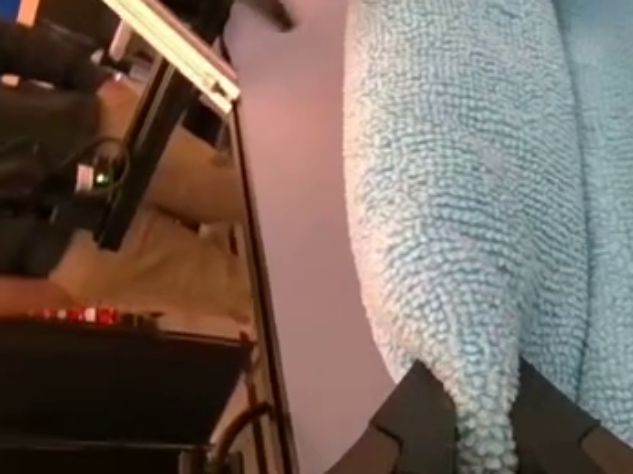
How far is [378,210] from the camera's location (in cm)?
10.6

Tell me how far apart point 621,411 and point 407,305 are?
53 mm

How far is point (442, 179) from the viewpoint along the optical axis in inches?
4.18

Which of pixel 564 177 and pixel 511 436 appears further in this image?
pixel 564 177

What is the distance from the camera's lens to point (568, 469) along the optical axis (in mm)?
59

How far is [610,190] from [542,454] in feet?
0.300

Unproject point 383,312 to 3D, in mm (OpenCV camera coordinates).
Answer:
(11, 13, 98)

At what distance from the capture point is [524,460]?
0.069m

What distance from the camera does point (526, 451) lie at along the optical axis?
0.068 m

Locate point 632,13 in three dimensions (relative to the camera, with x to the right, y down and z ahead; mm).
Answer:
(83, -59, 148)

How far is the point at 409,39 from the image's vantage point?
0.398ft

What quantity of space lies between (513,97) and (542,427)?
75 mm

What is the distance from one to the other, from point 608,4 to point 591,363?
0.101 metres

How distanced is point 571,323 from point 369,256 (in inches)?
1.63

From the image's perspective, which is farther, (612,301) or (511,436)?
(612,301)

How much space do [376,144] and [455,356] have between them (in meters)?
0.045

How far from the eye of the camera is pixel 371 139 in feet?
0.371

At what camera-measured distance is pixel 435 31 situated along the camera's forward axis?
12.2 cm

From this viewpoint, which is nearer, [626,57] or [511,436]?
[511,436]

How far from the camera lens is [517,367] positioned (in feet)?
0.287

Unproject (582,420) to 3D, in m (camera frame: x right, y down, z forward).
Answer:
(0.034, 0.023, 0.070)
